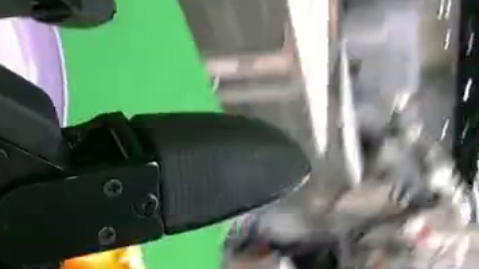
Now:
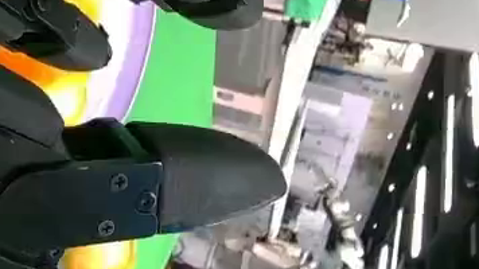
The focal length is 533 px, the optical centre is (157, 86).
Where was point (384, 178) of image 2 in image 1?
[455, 86]
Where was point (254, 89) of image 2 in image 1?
[274, 47]
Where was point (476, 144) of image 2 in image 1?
out of view
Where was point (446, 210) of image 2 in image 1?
out of view
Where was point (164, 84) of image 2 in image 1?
[124, 86]
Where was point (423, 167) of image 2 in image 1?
out of view
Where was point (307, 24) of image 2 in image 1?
out of view
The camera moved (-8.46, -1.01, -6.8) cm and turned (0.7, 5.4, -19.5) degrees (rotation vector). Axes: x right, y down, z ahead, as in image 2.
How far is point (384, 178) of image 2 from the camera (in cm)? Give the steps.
Same point in image 1: (455, 86)
Lens distortion: small
Without the rotation = (455, 86) rotated by (-0.7, -5.4, 19.5) degrees = (376, 179)
Shift in x = 376 - 384 = -8 px, too small to triangulate
Depth ≈ 543.0 cm
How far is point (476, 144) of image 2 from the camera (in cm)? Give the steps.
Same point in image 1: out of view, so can't triangulate
Depth ≈ 474.4 cm
